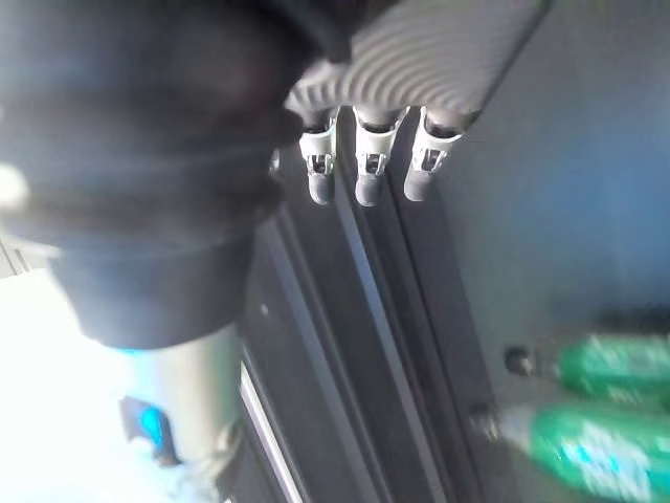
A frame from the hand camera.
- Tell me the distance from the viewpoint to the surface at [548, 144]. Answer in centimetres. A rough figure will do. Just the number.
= 30
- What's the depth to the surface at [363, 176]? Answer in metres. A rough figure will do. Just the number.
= 0.19
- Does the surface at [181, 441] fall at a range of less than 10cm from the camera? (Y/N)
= Y.
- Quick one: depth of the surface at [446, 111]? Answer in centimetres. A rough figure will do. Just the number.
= 10
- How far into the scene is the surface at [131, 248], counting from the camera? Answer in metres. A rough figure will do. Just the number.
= 0.05
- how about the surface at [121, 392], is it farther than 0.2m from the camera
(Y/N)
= N.
